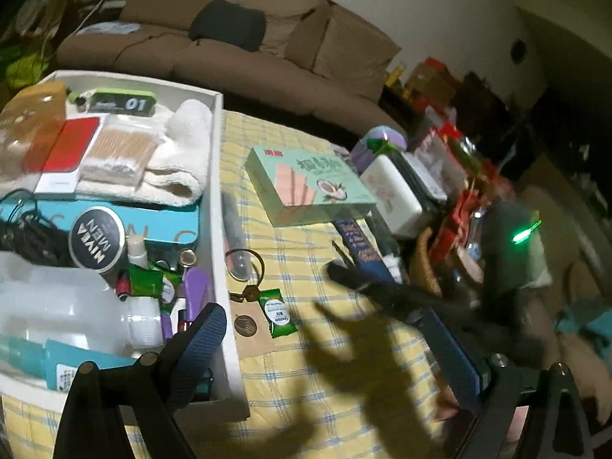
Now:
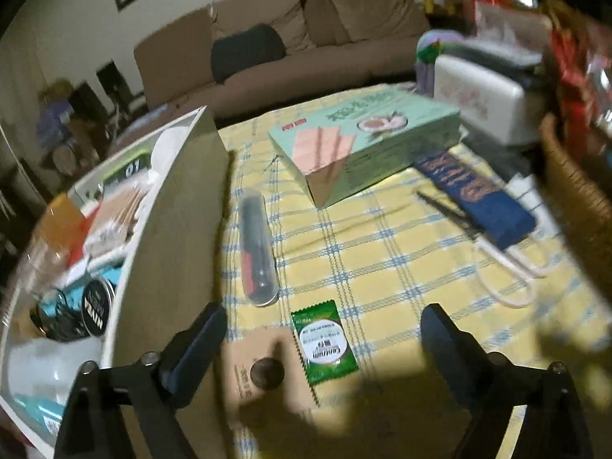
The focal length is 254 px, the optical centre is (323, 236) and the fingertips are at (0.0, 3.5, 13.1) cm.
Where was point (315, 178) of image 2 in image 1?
[287, 209]
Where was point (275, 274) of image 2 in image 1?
[247, 261]
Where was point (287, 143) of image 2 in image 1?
[270, 168]
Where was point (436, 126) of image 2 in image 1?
[359, 206]
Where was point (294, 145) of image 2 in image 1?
[276, 174]
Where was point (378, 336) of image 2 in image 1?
[305, 317]
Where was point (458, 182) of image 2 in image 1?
[358, 246]
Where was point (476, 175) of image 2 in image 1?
[370, 246]
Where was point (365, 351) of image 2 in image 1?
[299, 323]
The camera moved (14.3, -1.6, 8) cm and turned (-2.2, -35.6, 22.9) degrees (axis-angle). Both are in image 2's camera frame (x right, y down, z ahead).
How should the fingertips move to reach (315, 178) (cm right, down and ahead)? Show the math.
Same point in image 1: (287, 209)
Lens distortion: small
With the camera's turn undone = (287, 209) rotated by (2.2, 35.6, -22.9) degrees = (439, 179)
Parallax in x = 439 - 315 = 124 px
Pixels from centre = 439 - 323 = 116 px
Depth = (focal length · move right - pixels from centre · move ahead) / parallax = (254 · 14.3 - 116 · 8) / 124 = (3632.2 - 928) / 124 = 2704.2 / 124 = 21.8 cm
Right of the camera = (x - centre x) · depth / focal length = (315 - 323) · 21.8 / 254 = -0.7 cm
Down from the camera = (y - centre y) · depth / focal length = (178 - 236) · 21.8 / 254 = -5.0 cm
From the fingertips = (right, down, depth) - fingertips = (-0.7, -5.0, 21.8) - (0.0, 3.5, 13.1) = (-0.7, -8.5, 8.7) cm
Would closing now pinch that exact spot? no
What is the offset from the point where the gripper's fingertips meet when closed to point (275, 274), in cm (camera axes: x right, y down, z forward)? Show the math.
Same point in image 1: (247, 261)
Lens distortion: small
With the camera's turn undone = (247, 261) rotated by (2.2, 35.6, -22.9) degrees = (420, 247)
Parallax in x = 420 - 275 = 145 px
Pixels from centre = 420 - 323 = 97 px
Depth = (focal length · move right - pixels from centre · move ahead) / parallax = (254 · 14.3 - 97 · 8) / 145 = (3632.2 - 776) / 145 = 2856.2 / 145 = 19.7 cm
Right of the camera = (x - centre x) · depth / focal length = (275 - 323) · 19.7 / 254 = -3.7 cm
Down from the camera = (y - centre y) · depth / focal length = (274 - 236) · 19.7 / 254 = 2.9 cm
From the fingertips = (right, down, depth) - fingertips = (-3.7, 2.9, 19.7) - (0.0, 3.5, 13.1) = (-3.7, -0.6, 6.6) cm
Would closing now pinch that exact spot? no
